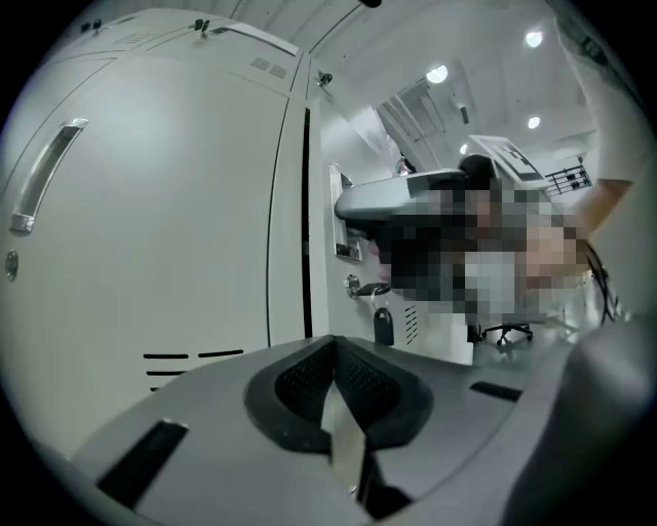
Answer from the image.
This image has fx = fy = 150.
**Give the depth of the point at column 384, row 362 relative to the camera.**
Close to 70 mm.

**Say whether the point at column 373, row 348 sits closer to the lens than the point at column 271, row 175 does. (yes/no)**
Yes.

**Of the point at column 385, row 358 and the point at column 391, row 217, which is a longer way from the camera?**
The point at column 391, row 217 is the farther one.

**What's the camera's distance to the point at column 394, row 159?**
Looks like 395 mm.

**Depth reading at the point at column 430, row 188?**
Somewhere near 91 mm.

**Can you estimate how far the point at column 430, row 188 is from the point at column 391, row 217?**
It's about 35 mm.

